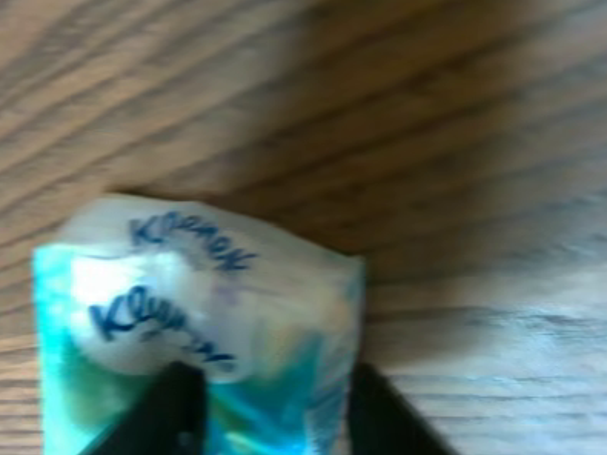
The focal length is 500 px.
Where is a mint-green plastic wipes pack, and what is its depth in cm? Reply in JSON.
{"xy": [177, 280], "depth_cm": 8.3}
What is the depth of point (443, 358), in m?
0.09
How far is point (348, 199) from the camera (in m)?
0.09
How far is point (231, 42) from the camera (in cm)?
8.1
